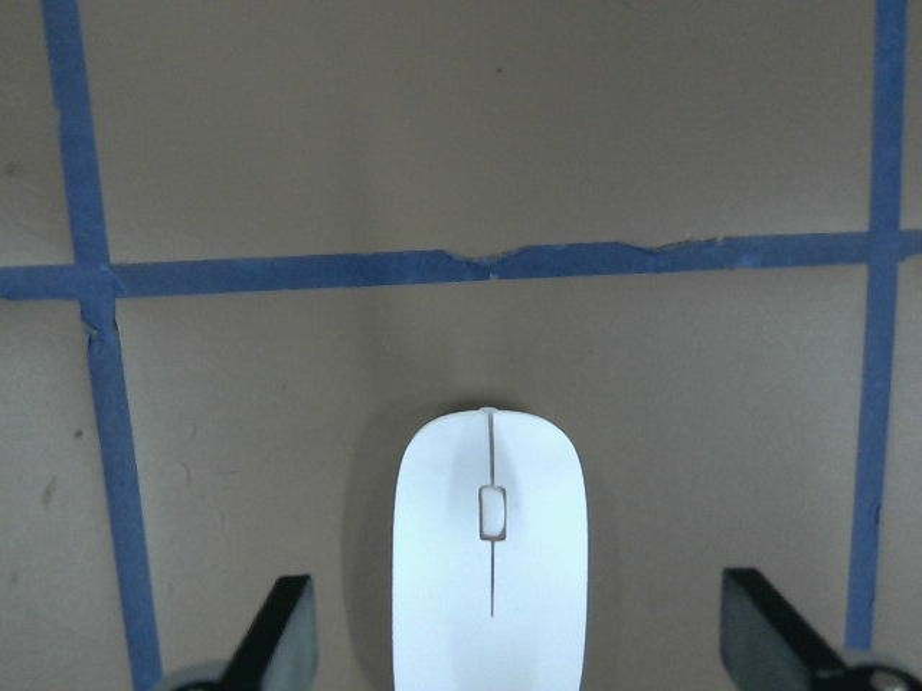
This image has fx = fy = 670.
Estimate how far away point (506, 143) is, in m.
0.197
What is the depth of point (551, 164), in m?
0.199
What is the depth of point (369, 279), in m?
0.202
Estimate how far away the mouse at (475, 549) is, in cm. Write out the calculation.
Real size ≈ 5.7 cm
Endpoints: (394, 549), (587, 549)
Size in pixels = 587 - 394 = 193 px
Distance from the camera = focal length × real size / size in pixels = 670 × 5.7 / 193 = 19.8 cm
